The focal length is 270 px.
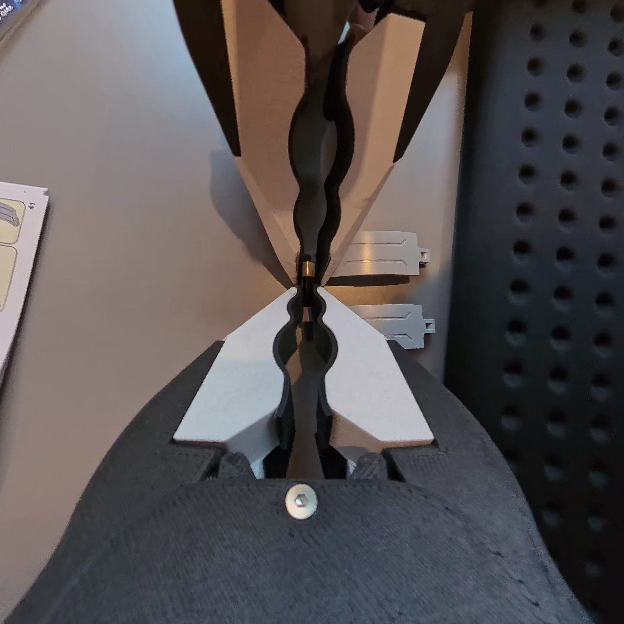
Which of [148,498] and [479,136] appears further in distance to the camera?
[479,136]

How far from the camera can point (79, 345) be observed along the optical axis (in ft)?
0.47

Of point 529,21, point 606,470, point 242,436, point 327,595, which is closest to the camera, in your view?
point 327,595

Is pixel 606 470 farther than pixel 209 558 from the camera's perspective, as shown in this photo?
Yes

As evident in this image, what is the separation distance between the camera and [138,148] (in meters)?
0.16

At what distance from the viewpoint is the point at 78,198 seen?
15.0 centimetres

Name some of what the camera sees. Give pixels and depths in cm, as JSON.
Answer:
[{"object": "dark box", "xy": [7, 8], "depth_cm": 15.3}]

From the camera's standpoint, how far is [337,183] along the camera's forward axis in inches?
4.43

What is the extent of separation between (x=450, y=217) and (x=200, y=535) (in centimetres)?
18.6

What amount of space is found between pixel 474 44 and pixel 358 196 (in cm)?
15.7

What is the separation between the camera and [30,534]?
13.3cm

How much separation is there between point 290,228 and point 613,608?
0.789 feet

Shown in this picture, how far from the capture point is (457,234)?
16.4cm

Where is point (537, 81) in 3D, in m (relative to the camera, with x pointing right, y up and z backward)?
(0.127, 0.130, -0.154)

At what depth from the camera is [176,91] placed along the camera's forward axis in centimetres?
16.0

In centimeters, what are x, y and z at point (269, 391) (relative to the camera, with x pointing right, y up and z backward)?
(-1.2, -2.3, -7.6)

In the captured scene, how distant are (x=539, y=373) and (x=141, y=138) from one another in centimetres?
25.5

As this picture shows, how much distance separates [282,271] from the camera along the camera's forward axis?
15.6cm
